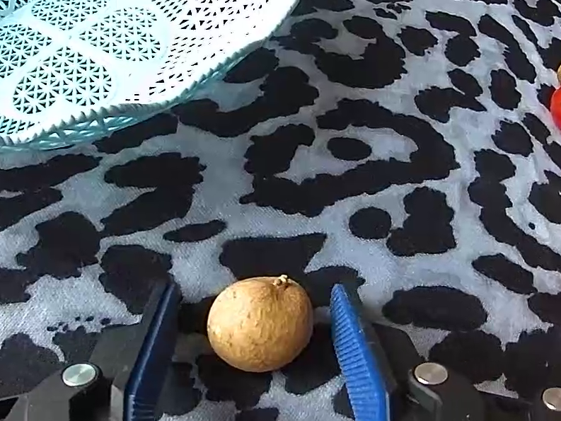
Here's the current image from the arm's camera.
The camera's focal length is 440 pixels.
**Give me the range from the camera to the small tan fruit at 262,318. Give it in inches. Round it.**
I'd estimate 4 in.

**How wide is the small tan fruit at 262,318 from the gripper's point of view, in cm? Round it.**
Roughly 3 cm.

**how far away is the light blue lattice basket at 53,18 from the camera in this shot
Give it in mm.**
It's about 204 mm away.

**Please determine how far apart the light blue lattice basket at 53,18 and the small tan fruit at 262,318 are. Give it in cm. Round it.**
It comes to 19 cm.

